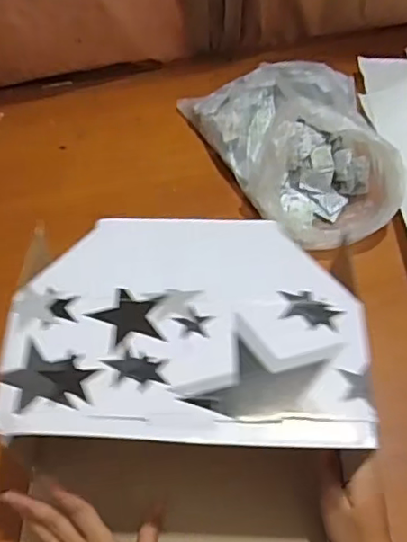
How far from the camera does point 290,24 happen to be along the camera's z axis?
840mm

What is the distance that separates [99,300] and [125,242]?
59 mm

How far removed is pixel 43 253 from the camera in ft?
1.67

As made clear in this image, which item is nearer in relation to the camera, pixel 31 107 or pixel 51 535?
pixel 51 535

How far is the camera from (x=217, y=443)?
0.40m

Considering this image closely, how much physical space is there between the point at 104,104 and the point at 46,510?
53.4 centimetres

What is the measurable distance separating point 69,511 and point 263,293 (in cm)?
23.8

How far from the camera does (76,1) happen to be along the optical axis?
0.70m

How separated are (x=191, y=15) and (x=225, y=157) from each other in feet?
0.67

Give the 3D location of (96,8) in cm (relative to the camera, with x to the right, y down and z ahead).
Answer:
(-12.8, -30.9, 71.7)

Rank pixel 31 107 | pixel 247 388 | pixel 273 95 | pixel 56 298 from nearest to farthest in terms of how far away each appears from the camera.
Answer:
pixel 247 388 < pixel 56 298 < pixel 273 95 < pixel 31 107

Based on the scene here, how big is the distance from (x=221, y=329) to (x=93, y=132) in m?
0.41

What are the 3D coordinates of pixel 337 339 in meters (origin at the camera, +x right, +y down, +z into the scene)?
(0.101, 0.053, 0.435)

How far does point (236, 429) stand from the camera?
15.78 inches

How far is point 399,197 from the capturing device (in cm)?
64.0

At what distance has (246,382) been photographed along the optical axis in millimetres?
417

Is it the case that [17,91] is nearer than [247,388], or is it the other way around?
[247,388]

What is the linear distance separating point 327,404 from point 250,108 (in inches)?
16.35

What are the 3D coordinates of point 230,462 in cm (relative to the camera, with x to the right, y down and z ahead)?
(2.5, 17.2, 49.5)

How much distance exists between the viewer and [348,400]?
40.8 cm

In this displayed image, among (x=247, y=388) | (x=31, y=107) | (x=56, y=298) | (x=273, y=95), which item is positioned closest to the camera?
(x=247, y=388)

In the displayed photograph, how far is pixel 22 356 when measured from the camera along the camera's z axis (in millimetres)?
425

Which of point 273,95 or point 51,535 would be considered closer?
point 51,535
